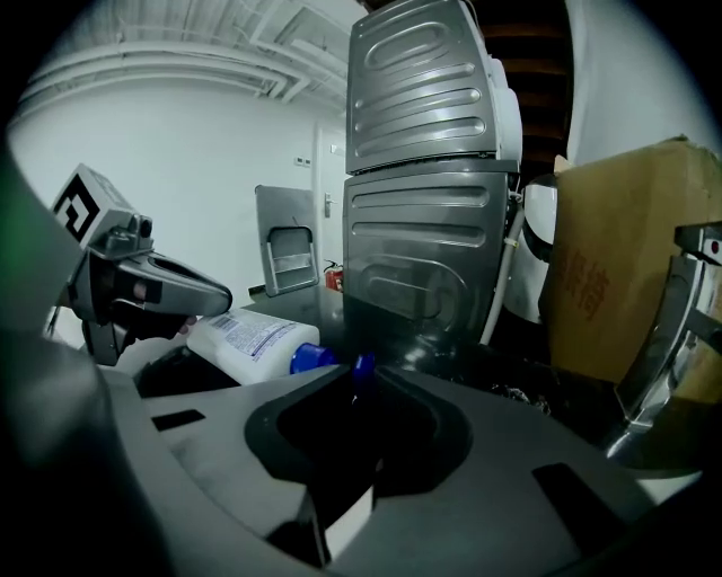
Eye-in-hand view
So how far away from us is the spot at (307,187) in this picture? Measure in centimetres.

184.0

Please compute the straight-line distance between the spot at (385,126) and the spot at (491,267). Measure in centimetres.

49.0

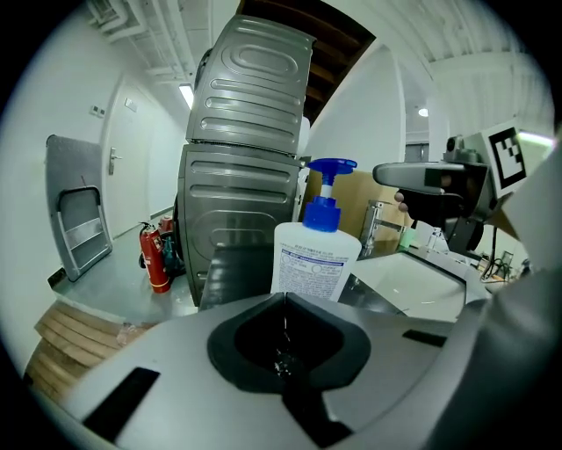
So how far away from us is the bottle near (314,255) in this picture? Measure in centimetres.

9.9

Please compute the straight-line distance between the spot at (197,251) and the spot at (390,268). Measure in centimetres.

74.1

